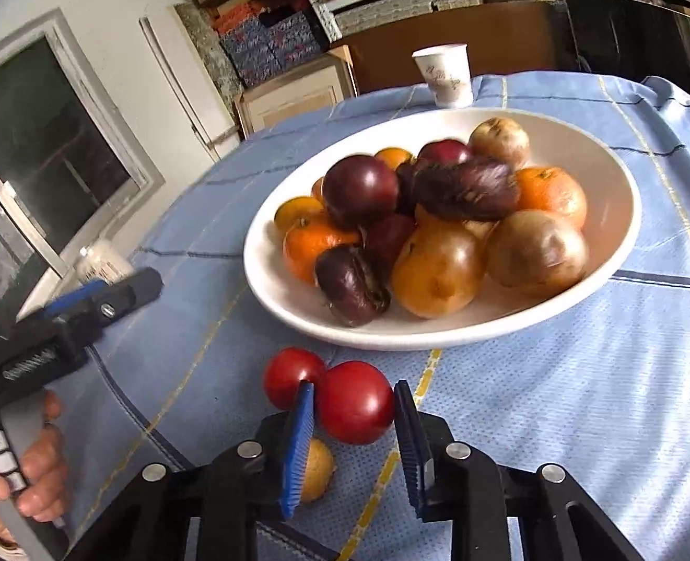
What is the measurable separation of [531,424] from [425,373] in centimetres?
5.3

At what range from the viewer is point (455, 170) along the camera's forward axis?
0.345ft

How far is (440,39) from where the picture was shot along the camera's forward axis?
892 millimetres

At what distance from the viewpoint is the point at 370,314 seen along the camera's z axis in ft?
0.463

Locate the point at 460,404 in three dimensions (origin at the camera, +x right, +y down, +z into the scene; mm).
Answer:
(48, 51, 121)

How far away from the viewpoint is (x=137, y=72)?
989 mm

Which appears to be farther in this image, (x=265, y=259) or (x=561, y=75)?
(x=561, y=75)

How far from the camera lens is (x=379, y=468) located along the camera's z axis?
11.4cm

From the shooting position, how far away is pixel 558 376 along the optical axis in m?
0.109

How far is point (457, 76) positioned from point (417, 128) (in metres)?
0.155

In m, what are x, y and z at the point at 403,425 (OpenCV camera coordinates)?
(0.018, 0.046, 0.093)

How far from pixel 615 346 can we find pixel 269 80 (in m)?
1.674

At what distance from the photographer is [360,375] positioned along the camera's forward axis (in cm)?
11.8

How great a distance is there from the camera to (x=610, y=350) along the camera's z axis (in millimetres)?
104

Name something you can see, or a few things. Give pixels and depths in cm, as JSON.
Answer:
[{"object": "table", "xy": [587, 397], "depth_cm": 9.7}, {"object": "white bowl", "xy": [609, 244], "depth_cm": 10.5}, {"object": "yellowish fruit", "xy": [316, 469], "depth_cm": 10.6}]

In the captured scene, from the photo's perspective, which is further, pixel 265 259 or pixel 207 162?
pixel 207 162

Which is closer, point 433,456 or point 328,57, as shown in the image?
point 433,456

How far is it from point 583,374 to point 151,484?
0.515ft
